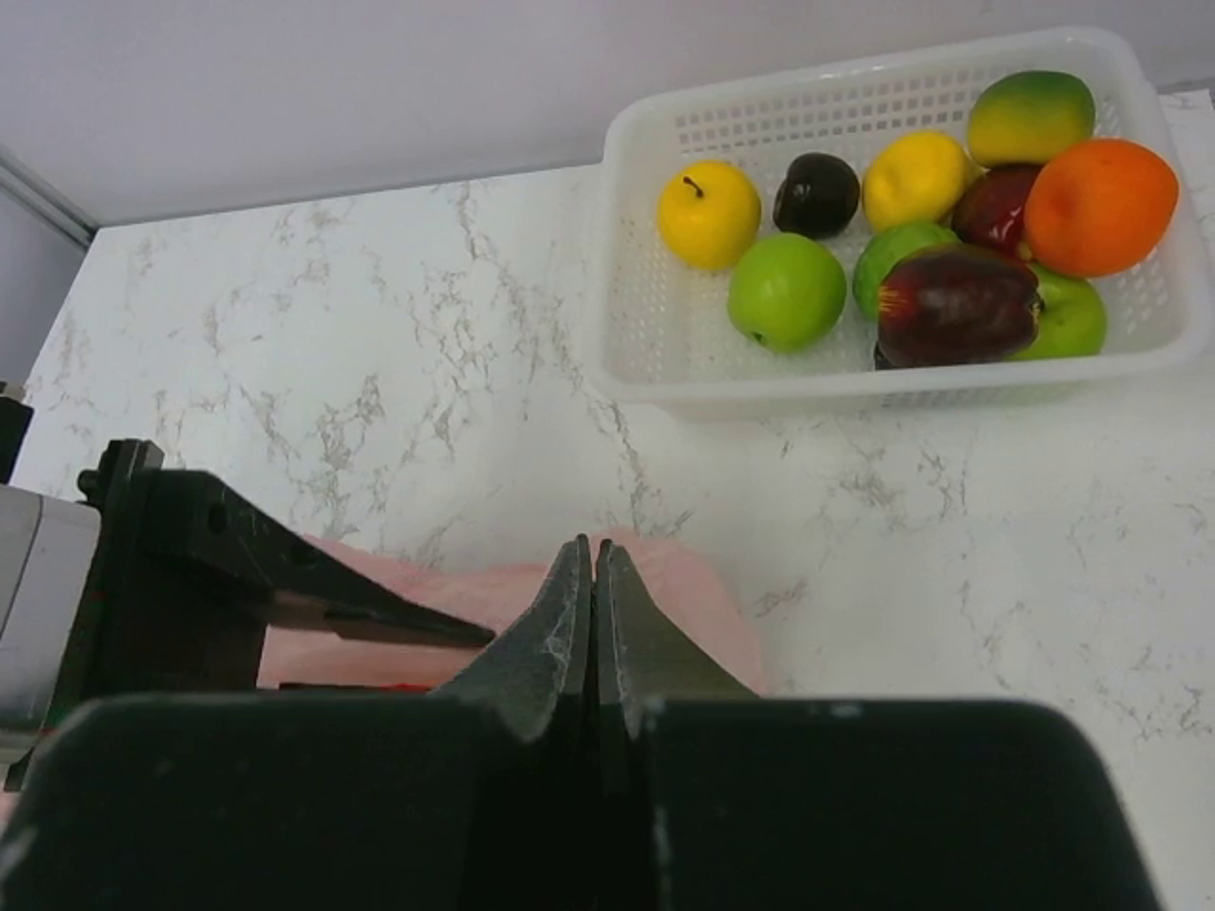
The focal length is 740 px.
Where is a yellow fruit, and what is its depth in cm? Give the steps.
Pixel: (710, 200)
Edges: (673, 251), (747, 178)
Size in pixels = sqrt((747 - 673)^2 + (251 - 178)^2) = 104 px
Physical size: about 7.5 cm
Distance = focal length * physical size / size in pixels = 740 * 7.5 / 104 = 53.4 cm
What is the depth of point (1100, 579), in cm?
44.0
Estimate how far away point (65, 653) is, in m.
0.157
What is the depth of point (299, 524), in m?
0.612
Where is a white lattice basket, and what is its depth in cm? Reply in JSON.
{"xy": [665, 346], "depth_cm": 56.5}
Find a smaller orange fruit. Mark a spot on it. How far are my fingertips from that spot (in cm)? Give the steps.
Where the fingertips would meet: pixel (594, 561), depth: about 14.9 cm
Smaller orange fruit: pixel (1103, 200), depth: about 39.4 cm
Forward = object depth - fingertip depth = 39.4 - 14.9 = 24.5 cm
Right of the fingertips: about 27.0 cm
Down from the fingertips: about -15.9 cm
Straight-line distance = sqrt(forward^2 + right^2 + down^2) = sqrt(24.5^2 + 27.0^2 + (-15.9)^2) = 39.8 cm
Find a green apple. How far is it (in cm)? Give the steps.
Pixel: (786, 285)
Edges: (761, 343), (812, 241)
Size in pixels = sqrt((812 - 761)^2 + (343 - 241)^2) = 114 px
Physical size: about 7.4 cm
Distance = focal length * physical size / size in pixels = 740 * 7.4 / 114 = 48.0 cm
